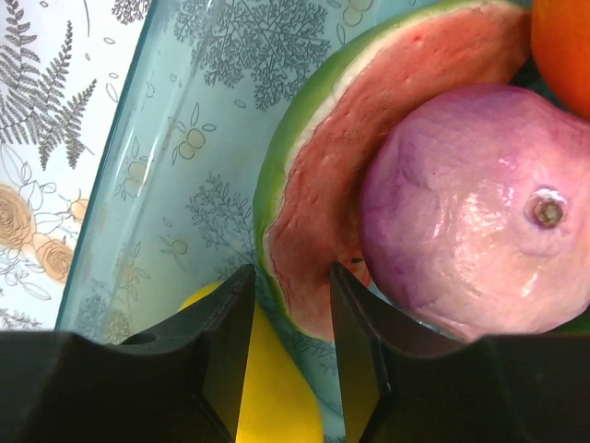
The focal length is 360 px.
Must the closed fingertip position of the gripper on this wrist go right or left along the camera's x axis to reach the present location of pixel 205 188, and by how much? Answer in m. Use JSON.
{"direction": "left", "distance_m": 0.044}

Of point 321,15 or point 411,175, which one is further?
point 321,15

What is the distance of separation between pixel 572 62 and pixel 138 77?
171 mm

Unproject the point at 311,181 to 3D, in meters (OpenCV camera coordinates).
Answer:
(0.005, -0.014, 0.119)

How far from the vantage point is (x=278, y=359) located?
0.16m

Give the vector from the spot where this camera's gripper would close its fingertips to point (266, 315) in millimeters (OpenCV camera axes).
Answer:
(-14, 29, 46)

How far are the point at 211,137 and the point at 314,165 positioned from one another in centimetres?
7.8

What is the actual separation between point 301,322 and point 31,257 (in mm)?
179

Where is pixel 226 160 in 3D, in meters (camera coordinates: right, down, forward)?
(-0.034, -0.032, 0.177)

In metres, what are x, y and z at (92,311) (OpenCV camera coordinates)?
(-0.124, 0.053, 0.220)

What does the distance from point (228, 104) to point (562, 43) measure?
127mm

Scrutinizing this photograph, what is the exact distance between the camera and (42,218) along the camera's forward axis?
0.21m

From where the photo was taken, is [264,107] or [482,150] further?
[264,107]

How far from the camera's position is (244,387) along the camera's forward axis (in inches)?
5.76

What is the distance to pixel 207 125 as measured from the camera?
174 millimetres

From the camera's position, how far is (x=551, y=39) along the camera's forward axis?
95 millimetres

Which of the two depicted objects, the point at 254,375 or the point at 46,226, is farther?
the point at 46,226

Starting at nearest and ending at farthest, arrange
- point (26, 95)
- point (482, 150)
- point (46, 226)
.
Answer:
point (482, 150), point (26, 95), point (46, 226)

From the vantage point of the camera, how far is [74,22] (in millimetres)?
173

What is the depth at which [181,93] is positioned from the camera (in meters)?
0.17

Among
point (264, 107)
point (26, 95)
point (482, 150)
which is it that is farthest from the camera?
point (26, 95)

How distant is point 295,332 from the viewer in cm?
19.6

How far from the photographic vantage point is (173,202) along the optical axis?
189mm

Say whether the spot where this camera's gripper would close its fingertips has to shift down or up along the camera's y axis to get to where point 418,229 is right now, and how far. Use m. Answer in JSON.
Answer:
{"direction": "up", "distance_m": 0.018}

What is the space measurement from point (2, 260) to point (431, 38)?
26.4cm

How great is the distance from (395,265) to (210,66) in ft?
0.41

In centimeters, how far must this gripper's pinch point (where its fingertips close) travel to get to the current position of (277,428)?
6.6
